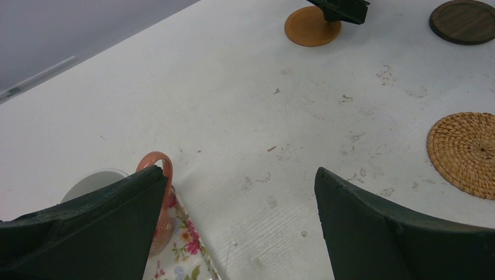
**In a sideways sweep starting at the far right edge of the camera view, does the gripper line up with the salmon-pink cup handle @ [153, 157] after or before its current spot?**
After.

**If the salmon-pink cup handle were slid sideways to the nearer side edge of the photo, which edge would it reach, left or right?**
Left.

